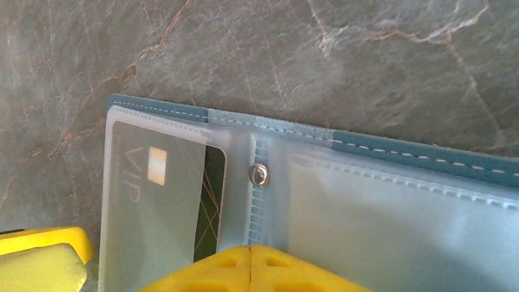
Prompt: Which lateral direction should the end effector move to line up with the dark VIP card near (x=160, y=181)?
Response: left

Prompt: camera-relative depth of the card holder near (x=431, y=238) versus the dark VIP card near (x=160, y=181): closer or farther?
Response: closer

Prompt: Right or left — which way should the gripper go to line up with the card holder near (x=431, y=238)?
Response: right

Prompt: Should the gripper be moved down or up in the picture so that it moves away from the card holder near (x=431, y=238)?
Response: down

